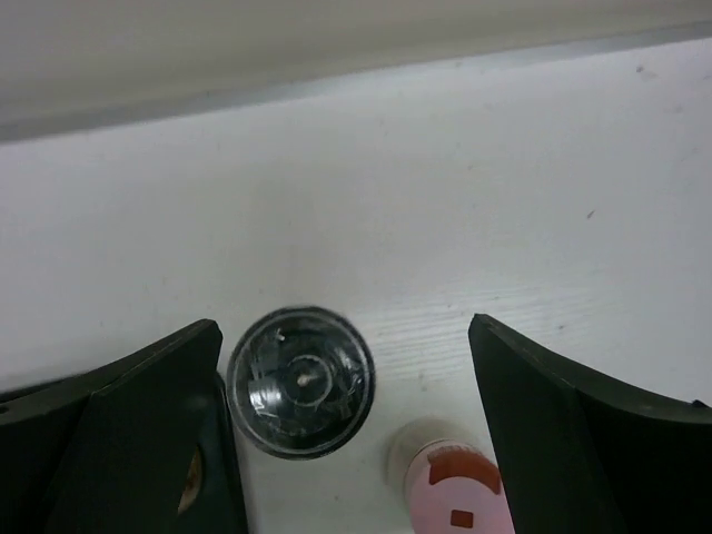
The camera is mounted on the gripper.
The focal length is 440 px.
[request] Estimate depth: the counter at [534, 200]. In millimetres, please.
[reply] 337
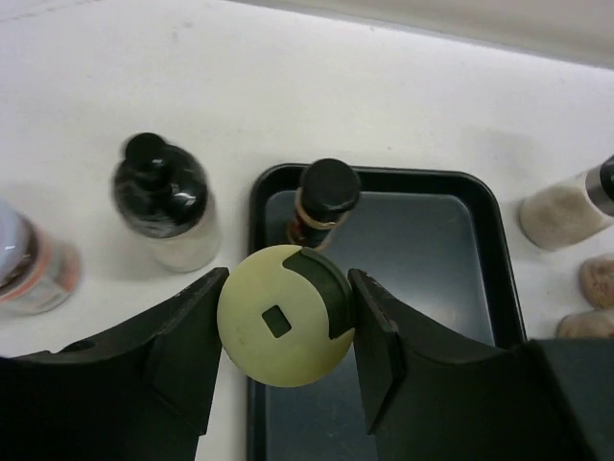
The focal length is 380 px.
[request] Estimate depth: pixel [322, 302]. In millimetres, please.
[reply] 124
